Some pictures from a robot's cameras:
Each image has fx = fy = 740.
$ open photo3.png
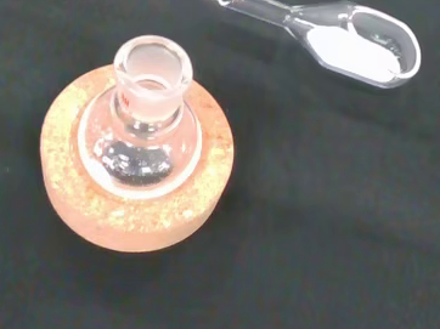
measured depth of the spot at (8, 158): 333 mm
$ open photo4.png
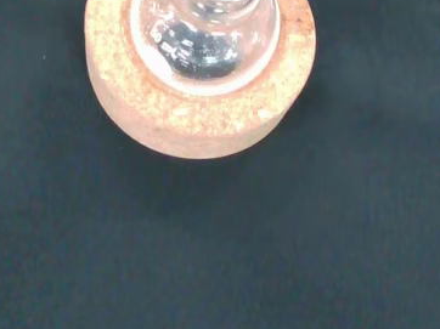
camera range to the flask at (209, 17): 235 mm
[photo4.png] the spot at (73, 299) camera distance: 253 mm
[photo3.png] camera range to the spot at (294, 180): 353 mm
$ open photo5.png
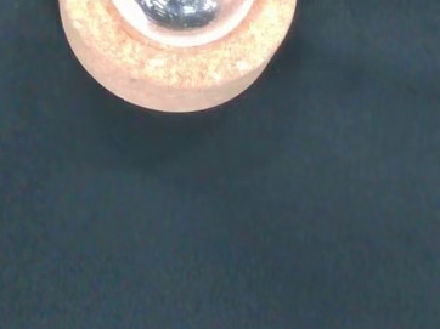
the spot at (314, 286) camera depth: 262 mm
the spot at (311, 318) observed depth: 260 mm
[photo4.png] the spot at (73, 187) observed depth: 263 mm
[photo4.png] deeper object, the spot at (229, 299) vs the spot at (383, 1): the spot at (383, 1)
